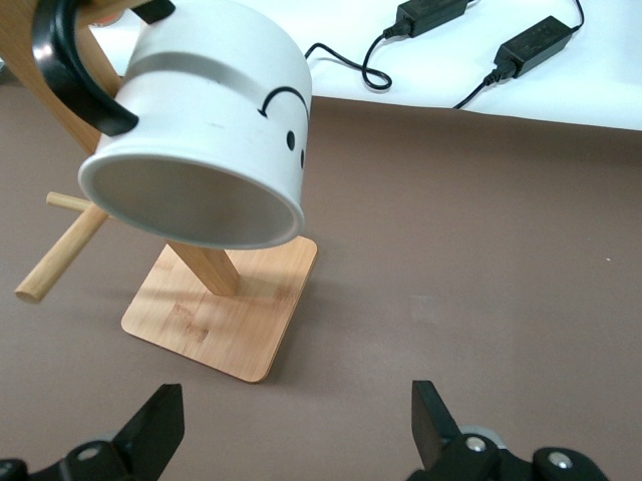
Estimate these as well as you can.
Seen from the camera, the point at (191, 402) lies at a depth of 36.9 centimeters.
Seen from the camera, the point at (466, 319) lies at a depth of 39.9 centimeters.
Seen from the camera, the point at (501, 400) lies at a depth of 36.4 centimeters.
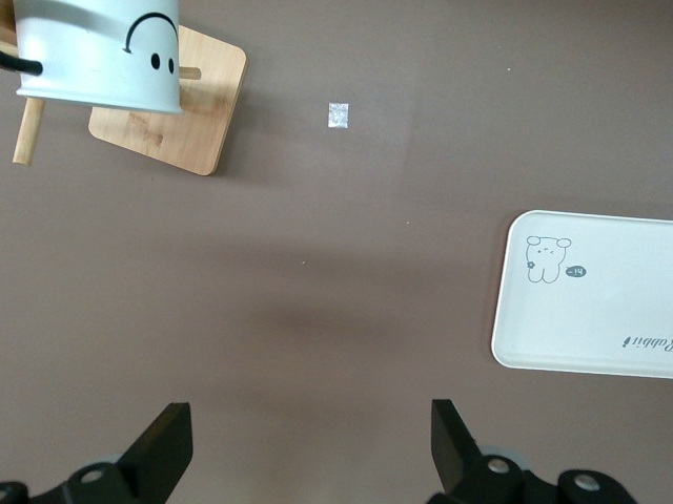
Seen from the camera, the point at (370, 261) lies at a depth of 54.4 centimeters.
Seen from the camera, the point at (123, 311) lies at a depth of 55.7 centimeters.
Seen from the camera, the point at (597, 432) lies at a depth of 59.2 centimeters.
